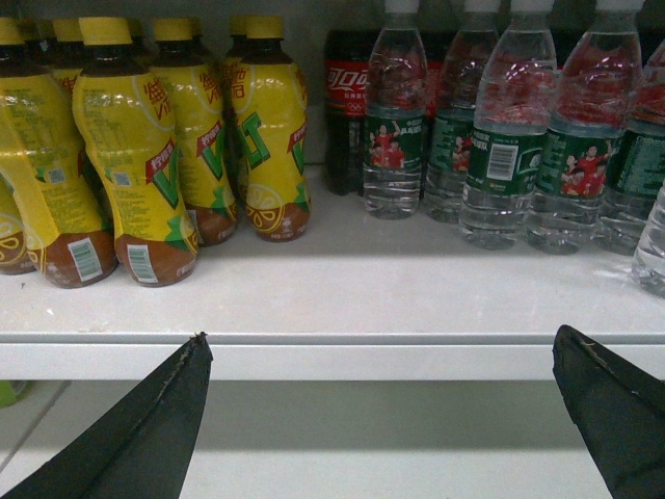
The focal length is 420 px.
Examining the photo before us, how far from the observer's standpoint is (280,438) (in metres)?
0.521

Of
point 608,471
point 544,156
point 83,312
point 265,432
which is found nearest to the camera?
point 608,471

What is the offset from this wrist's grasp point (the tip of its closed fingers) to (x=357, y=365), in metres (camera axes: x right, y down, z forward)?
(0.004, 0.057, 0.210)

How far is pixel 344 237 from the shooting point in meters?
0.445

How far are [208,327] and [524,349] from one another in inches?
9.34

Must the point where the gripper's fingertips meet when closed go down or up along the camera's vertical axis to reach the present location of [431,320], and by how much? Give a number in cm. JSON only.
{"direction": "down", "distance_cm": 2.6}

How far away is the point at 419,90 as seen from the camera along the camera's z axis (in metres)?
0.414

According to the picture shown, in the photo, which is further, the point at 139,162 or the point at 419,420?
the point at 419,420

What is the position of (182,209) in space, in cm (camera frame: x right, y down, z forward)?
(-13.3, -4.1, 35.1)

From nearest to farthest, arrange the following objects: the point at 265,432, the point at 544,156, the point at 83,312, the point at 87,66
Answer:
the point at 87,66 → the point at 83,312 → the point at 544,156 → the point at 265,432

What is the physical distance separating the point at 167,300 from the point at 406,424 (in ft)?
1.140

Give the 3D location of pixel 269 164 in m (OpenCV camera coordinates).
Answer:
(-0.066, -0.086, 0.385)

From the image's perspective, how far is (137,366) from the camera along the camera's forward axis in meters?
0.313

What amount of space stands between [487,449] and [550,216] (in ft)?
0.971

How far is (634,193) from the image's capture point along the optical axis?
0.379m

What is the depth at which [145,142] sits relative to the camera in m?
0.300

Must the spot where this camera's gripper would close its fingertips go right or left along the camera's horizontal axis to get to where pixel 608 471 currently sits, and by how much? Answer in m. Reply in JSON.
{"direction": "right", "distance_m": 0.046}

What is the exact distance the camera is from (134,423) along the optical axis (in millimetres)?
70

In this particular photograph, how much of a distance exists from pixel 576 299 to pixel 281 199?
276 millimetres

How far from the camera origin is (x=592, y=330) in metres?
0.316

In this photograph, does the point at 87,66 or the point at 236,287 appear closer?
the point at 87,66

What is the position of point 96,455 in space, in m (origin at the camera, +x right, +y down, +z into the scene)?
(-0.038, 0.031, 0.064)

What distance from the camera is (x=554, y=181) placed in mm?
380

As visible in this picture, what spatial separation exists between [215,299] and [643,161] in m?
0.390

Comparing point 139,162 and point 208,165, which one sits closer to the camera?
point 139,162

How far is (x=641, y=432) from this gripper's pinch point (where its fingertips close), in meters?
0.053

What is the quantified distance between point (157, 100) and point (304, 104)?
129mm
